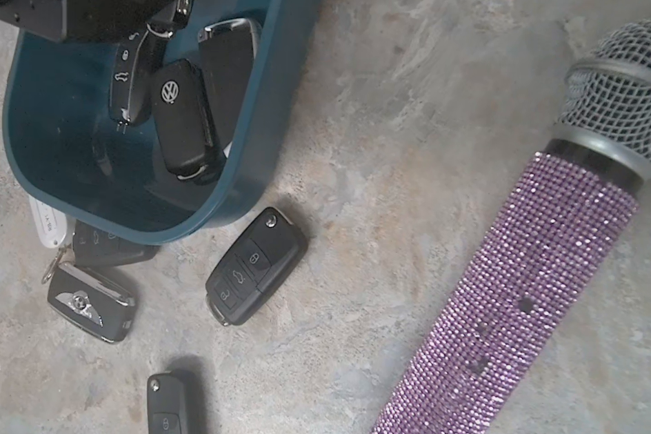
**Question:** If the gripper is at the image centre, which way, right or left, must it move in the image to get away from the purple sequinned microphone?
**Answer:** left

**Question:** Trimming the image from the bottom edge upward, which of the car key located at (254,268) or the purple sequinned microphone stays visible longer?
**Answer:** the purple sequinned microphone

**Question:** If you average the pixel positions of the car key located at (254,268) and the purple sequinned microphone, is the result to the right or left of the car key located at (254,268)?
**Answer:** right

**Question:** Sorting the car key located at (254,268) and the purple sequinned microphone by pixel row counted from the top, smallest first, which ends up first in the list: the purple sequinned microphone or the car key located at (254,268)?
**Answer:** the purple sequinned microphone

